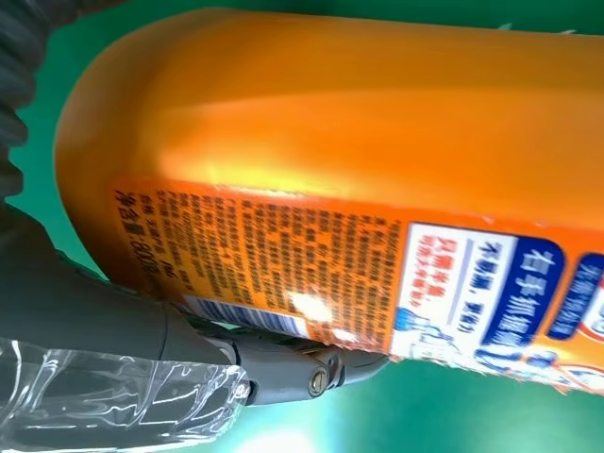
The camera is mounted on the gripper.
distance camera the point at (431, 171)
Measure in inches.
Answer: about 2.9 inches
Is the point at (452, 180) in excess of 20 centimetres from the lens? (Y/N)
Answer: N
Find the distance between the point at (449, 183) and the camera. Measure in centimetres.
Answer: about 7.2 centimetres
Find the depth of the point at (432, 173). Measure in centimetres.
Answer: about 7.2 centimetres
